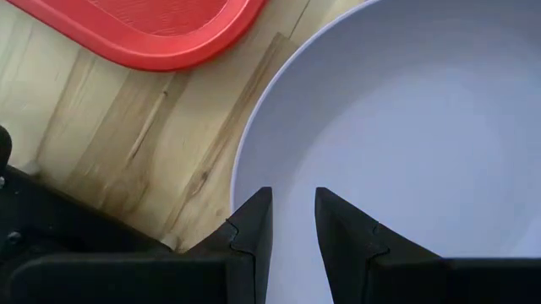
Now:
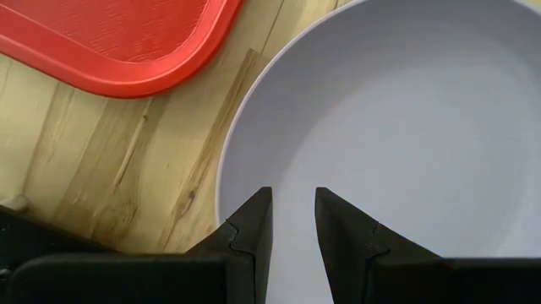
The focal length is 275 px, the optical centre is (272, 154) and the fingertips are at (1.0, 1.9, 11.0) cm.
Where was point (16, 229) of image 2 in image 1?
[28, 193]
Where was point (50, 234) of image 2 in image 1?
[61, 200]
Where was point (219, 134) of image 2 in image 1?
[238, 117]
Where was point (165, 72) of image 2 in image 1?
[190, 48]
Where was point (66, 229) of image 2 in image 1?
[76, 198]
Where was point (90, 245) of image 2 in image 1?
[99, 216]
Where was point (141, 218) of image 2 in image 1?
[151, 195]
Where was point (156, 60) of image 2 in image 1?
[182, 35]
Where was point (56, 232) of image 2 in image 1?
[67, 200]
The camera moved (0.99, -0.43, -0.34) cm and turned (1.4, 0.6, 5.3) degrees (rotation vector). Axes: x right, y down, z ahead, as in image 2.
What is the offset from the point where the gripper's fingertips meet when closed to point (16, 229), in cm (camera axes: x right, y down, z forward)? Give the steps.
Same point in image 1: (28, 193)
Lens distortion: small
Corrected for the turn = (28, 193) rotated by (-1.4, -0.6, -5.3) degrees = (27, 223)
Shift in x = 27 - 16 = 11 px
Pixels from centre = 27 - 272 = -245 px
Depth = (focal length * move right - pixels from centre * move ahead) / shift = (275 * 0.99 - (-245) * (-0.34)) / 11 = (272.25 - 83.3) / 11 = 188.95 / 11 = 17.2 cm
Right of the camera ≈ -16.2 cm
Down from the camera ≈ 4.7 cm
Offset = (right, down, depth) - fingertips = (-16.2, 4.7, 17.2) - (1.0, 1.9, 11.0) = (-17.2, 2.8, 6.2) cm
Between the fingers? no
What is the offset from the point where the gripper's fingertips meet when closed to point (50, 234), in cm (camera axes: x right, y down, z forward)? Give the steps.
Same point in image 1: (61, 200)
Lens distortion: small
Corrected for the turn = (61, 200) rotated by (-1.4, -0.6, -5.3) degrees = (61, 227)
Shift in x = 61 - 50 = 11 px
Pixels from centre = 61 - 272 = -211 px
Depth = (focal length * move right - pixels from centre * move ahead) / shift = (275 * 0.99 - (-211) * (-0.34)) / 11 = (272.25 - 71.74) / 11 = 200.51 / 11 = 18.2 cm
Right of the camera ≈ -14.9 cm
Down from the camera ≈ 5.4 cm
Offset = (right, down, depth) - fingertips = (-14.9, 5.4, 18.2) - (1.0, 1.9, 11.0) = (-15.9, 3.5, 7.2) cm
Between the fingers? no
